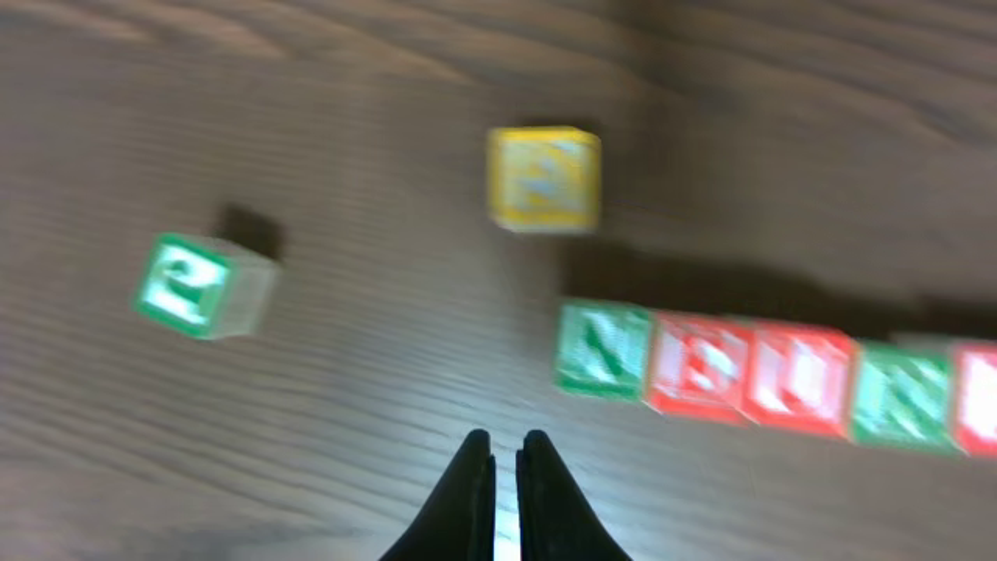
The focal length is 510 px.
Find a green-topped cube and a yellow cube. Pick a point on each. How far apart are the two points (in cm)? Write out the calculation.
Green-topped cube: pixel (905, 381), depth ≈ 15.3 cm
Yellow cube: pixel (546, 156), depth ≈ 16.3 cm
Offset across the image ≈ 13.0 cm
Depth offset = 16.3 − 15.3 = 1.0 cm
Total distance = √(offset across the image² + depth offset²) = √(13.0² + 1.0²) = 13.0 cm
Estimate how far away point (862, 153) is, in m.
0.18
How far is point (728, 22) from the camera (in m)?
0.19
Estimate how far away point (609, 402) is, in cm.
19.1
